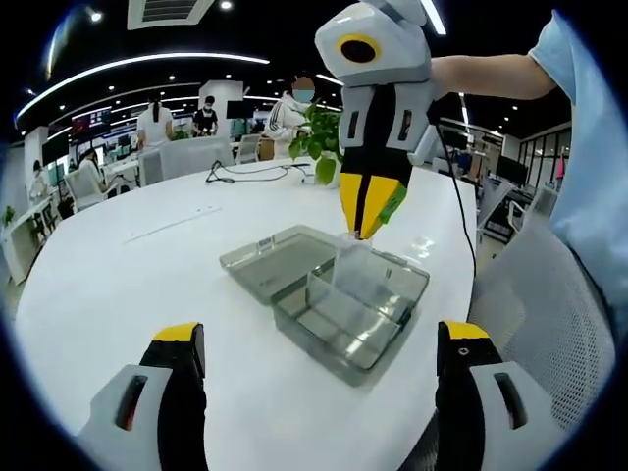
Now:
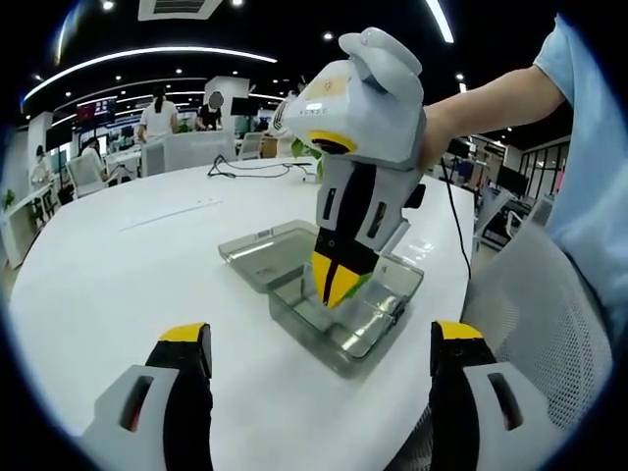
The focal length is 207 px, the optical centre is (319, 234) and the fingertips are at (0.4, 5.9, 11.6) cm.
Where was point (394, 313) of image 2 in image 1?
[401, 320]
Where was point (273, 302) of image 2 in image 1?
[277, 314]
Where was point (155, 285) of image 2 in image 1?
[158, 299]
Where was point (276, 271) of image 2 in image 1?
[279, 282]
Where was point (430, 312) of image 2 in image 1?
[436, 314]
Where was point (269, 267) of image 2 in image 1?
[272, 278]
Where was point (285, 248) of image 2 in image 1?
[287, 257]
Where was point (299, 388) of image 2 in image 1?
[307, 398]
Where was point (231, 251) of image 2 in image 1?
[232, 262]
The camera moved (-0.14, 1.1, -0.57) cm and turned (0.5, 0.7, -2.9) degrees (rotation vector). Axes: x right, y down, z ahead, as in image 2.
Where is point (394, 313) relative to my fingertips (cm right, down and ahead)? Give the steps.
Match in image 1: (401, 320)
Lens distortion: too large to triangulate
Estimated depth ≈ 17.9 cm
Right of the camera ≈ 7.3 cm
Down from the camera ≈ 7.6 cm
From the fingertips = (right, down, depth) - fingertips = (7.3, 7.6, 17.9) - (0.4, 5.9, 11.6) = (6.9, 1.7, 6.3) cm
Between the fingers? no
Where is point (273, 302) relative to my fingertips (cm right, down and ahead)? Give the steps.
Match in image 1: (277, 314)
Lens distortion: too large to triangulate
Estimated depth ≈ 19.3 cm
Right of the camera ≈ -4.5 cm
Down from the camera ≈ 6.7 cm
From the fingertips = (right, down, depth) - fingertips = (-4.5, 6.7, 19.3) - (0.4, 5.9, 11.6) = (-4.9, 0.8, 7.7) cm
Between the fingers? no
